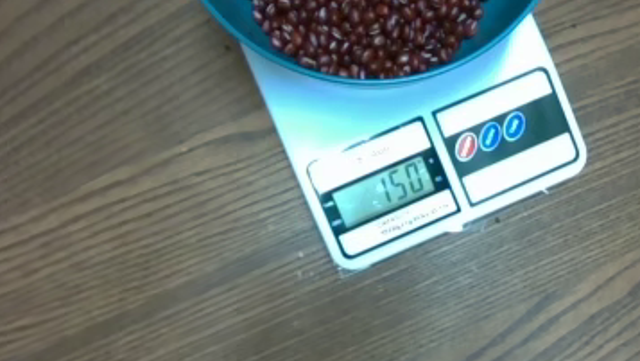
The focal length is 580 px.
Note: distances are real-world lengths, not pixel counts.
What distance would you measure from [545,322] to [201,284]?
0.641ft

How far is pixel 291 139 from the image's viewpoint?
31.8cm

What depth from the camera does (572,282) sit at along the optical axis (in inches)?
12.38

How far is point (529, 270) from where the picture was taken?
0.32m

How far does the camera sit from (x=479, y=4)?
0.957 feet

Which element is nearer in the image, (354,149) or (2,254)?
(354,149)

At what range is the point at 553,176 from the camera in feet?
1.01

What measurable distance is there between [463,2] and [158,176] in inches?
7.52

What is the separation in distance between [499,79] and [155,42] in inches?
7.71

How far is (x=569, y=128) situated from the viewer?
12.09 inches

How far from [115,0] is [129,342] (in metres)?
0.19

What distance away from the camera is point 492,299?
1.043 ft

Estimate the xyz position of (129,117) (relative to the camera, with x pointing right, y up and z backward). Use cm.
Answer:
(-10.5, 3.5, -35.0)

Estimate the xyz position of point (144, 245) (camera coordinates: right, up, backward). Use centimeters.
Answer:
(-9.6, -3.7, -34.1)

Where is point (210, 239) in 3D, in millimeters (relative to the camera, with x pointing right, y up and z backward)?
(-60, -34, -337)

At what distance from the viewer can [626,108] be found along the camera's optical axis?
0.32m

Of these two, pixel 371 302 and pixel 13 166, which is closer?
pixel 371 302

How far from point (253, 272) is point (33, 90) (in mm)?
161

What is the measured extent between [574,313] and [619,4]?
7.29 inches

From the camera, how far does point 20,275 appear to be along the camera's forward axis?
0.34 m
